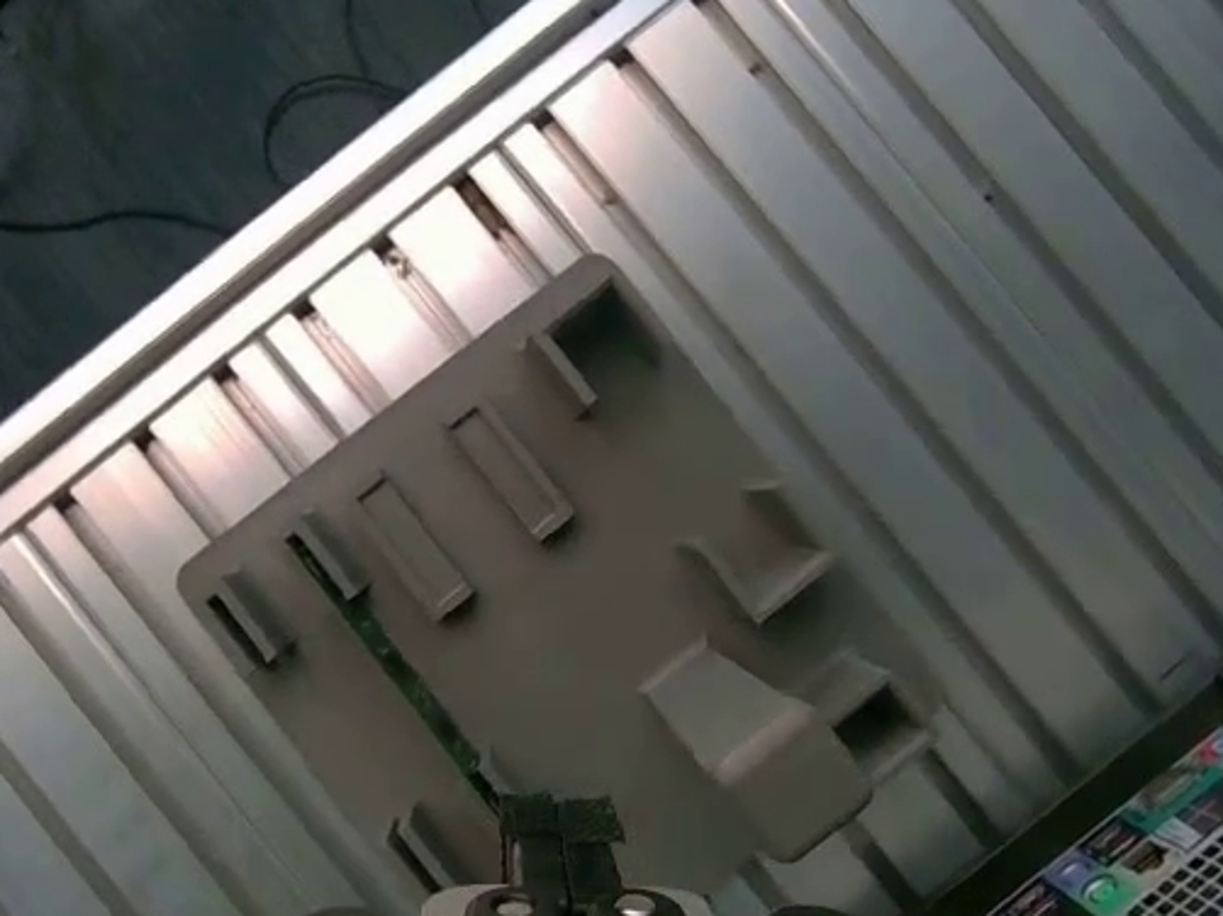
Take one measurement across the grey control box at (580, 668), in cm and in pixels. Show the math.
Real size: about 21.6 cm
Opposite edges: (382, 412), (734, 866)
Apparent size = sqrt((734 - 382)^2 + (866 - 412)^2) = 574 px
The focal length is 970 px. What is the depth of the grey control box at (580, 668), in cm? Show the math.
Depth = focal length * real size / apparent size = 970 * 21.6 / 574 = 36.5 cm
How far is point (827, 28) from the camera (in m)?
0.376
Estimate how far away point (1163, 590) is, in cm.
36.6
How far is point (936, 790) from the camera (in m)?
0.365
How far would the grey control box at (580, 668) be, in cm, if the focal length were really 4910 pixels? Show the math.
Depth = focal length * real size / apparent size = 4910 * 21.6 / 574 = 184.8 cm
